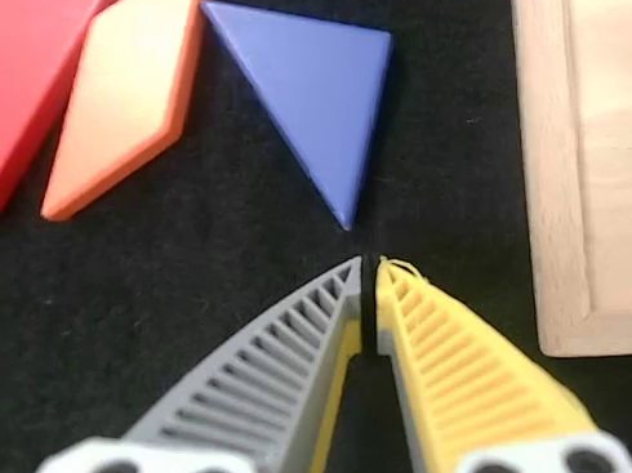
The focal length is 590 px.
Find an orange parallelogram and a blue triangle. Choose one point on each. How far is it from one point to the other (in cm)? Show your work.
Orange parallelogram: at (138, 58), depth ≈ 13.7 cm
Blue triangle: at (314, 71), depth ≈ 13.6 cm
Difference in the image plane ≈ 4.1 cm
Depth difference = 13.7 - 13.6 = 0.1 cm
Distance = √(difference in the image plane² + depth difference²) = √(4.1² + 0.1²) = 4.1 cm
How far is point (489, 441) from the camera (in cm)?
8.0
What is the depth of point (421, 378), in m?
0.094
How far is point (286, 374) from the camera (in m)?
0.092
